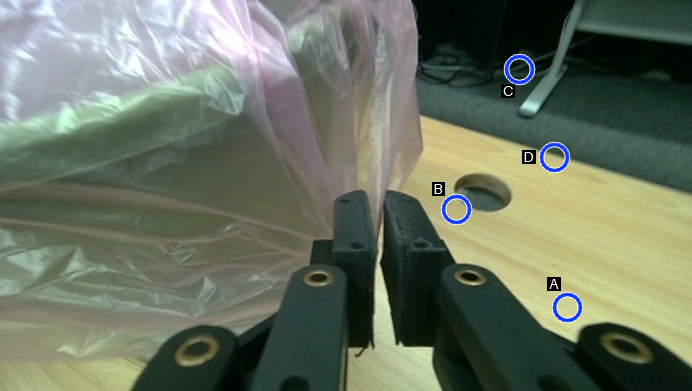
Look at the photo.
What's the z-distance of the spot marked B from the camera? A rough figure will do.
~12in
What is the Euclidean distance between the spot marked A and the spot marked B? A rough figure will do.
~4in
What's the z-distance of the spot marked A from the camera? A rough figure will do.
~9in
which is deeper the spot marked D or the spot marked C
The spot marked C
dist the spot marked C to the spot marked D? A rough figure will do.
~65in
